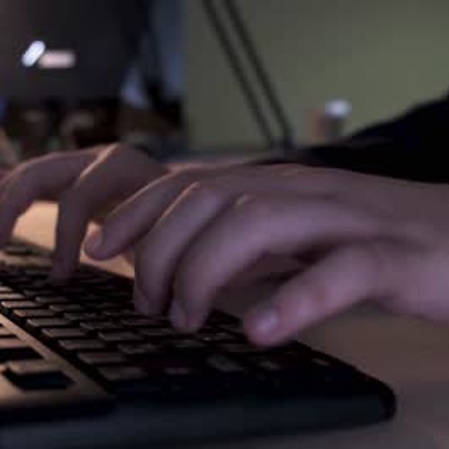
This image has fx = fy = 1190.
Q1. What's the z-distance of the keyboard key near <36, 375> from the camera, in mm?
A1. Approximately 272 mm.

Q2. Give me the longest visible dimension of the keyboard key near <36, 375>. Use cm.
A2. About 1.5 cm.

